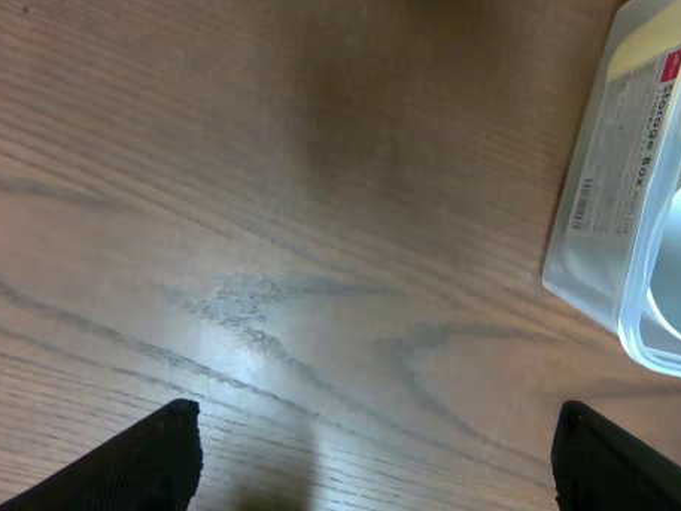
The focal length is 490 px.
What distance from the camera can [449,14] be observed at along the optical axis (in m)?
0.25

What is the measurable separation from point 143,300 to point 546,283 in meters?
0.22

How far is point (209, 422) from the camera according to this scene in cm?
27.4

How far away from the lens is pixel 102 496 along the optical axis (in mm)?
67

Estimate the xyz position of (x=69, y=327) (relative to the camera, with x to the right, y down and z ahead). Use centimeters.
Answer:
(-14.2, 3.8, 26.3)

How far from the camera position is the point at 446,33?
250mm

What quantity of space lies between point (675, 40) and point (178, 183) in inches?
9.08

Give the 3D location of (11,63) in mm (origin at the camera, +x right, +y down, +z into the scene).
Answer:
(-160, -94, 244)

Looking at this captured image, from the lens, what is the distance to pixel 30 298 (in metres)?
0.26

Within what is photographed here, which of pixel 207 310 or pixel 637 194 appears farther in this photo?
pixel 207 310

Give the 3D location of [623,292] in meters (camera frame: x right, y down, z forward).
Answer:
(0.106, 0.014, 0.175)

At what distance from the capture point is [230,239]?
26.0 centimetres

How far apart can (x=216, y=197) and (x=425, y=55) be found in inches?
5.20

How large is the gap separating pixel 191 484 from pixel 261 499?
0.21 metres

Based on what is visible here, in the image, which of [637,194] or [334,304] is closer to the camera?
[637,194]

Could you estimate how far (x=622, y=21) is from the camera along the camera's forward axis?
9.46 inches

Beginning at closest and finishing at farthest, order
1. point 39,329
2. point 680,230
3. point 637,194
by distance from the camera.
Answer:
1. point 637,194
2. point 680,230
3. point 39,329

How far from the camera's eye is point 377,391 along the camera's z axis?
0.28 meters

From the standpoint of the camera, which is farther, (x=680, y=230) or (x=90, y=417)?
(x=90, y=417)

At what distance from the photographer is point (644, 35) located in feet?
0.68

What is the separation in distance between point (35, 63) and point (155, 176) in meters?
0.08

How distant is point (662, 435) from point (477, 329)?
0.14m

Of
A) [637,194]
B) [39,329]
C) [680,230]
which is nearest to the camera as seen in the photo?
[637,194]
